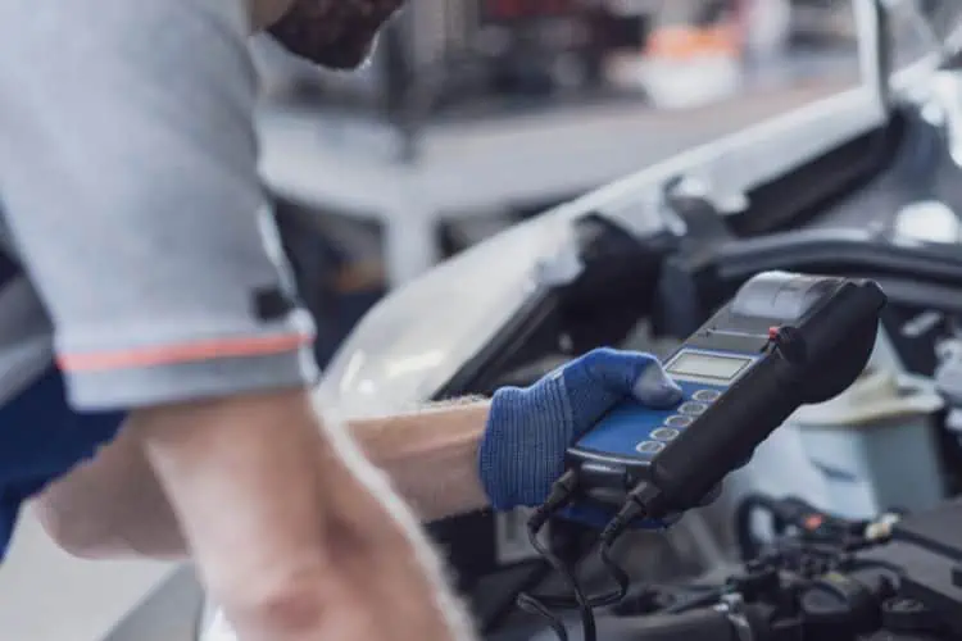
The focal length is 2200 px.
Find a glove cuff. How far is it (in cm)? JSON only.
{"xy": [525, 442], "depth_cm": 130.4}
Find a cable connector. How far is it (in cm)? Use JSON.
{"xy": [554, 500], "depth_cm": 122.5}
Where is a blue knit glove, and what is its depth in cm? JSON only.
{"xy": [561, 421], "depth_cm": 128.4}
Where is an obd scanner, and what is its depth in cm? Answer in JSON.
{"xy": [726, 395], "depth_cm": 120.8}
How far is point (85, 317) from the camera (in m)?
0.943
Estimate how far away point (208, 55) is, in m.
0.946
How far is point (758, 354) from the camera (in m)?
1.241
